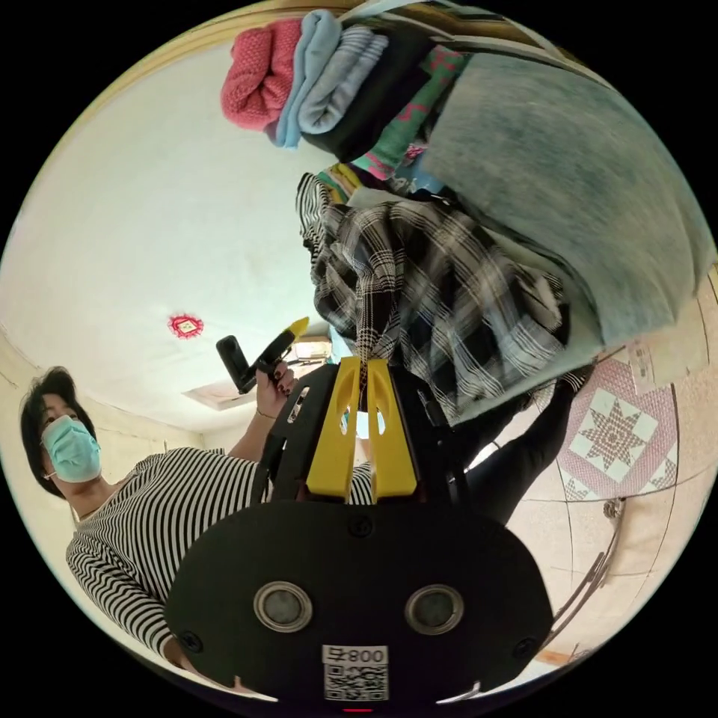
Please estimate how far the spot at (190,295) lies from the spot at (446,526).
1. 6.1 inches 2. 22.0 inches 3. 11.6 inches 4. 41.6 inches
-> 4
Determine whether the spot at (290,455) is positioned at a distance of less than 4.9 inches from the camera.
1. Yes 2. No
-> 1
What distance separates the spot at (218,261) from the camera?
1. 24.9 inches 2. 5.5 inches 3. 11.7 inches 4. 2.6 inches
-> 1
In this picture, how far from the camera is the spot at (222,228)?
1. 20.7 inches 2. 71.4 inches 3. 11.1 inches 4. 38.4 inches
-> 1
Pick the nearer of the spot at (446,526) and the spot at (189,274).
1. the spot at (189,274) 2. the spot at (446,526)
-> 2
Is it more than 14 inches from the camera to the spot at (190,295)?
1. No 2. Yes
-> 2
What's the as-the-crow-flies distance from the spot at (290,455) to the spot at (481,204)?
1. 4.7 inches 2. 1.3 inches 3. 2.5 inches 4. 8.9 inches
-> 4
the depth at the spot at (481,204)?
1. 3.1 inches 2. 1.8 inches 3. 5.3 inches
-> 3
